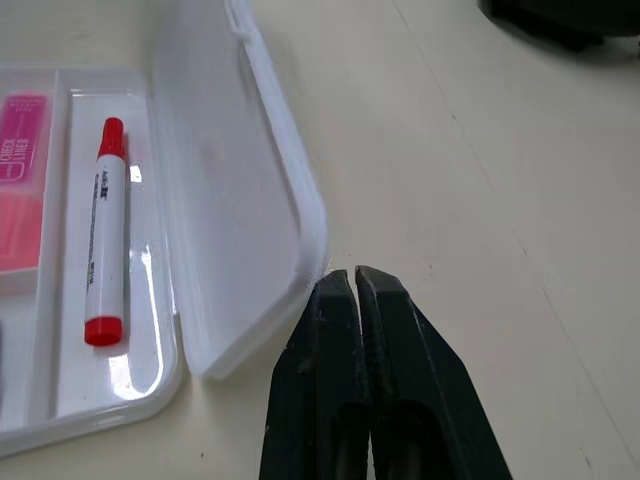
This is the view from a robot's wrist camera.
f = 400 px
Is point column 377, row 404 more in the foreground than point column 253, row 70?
Yes

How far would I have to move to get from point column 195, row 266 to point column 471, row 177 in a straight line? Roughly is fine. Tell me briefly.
19 cm or so.

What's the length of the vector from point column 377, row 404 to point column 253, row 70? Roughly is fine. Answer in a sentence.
I'd say 10 cm.

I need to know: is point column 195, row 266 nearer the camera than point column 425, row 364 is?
No

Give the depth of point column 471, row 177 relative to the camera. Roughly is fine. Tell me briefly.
Somewhere near 27 cm.

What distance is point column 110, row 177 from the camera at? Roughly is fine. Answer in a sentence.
I'd estimate 19 cm.

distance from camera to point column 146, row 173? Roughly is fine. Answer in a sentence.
The camera is 20 cm from point column 146, row 173.

